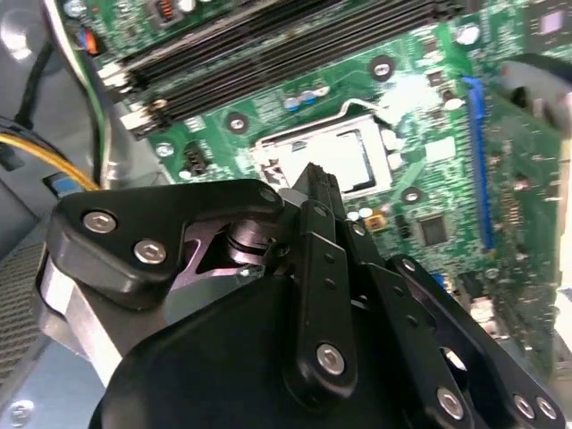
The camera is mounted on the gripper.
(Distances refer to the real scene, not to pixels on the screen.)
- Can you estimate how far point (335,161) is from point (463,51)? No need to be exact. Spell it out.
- Eight centimetres.
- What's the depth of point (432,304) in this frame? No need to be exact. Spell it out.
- Eleven centimetres.
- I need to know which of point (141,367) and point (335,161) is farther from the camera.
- Point (335,161).
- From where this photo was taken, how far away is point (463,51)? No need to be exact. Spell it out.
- Sixteen centimetres.
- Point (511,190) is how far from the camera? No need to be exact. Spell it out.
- Sixteen centimetres.
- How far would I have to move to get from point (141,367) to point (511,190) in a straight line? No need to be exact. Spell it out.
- Sixteen centimetres.
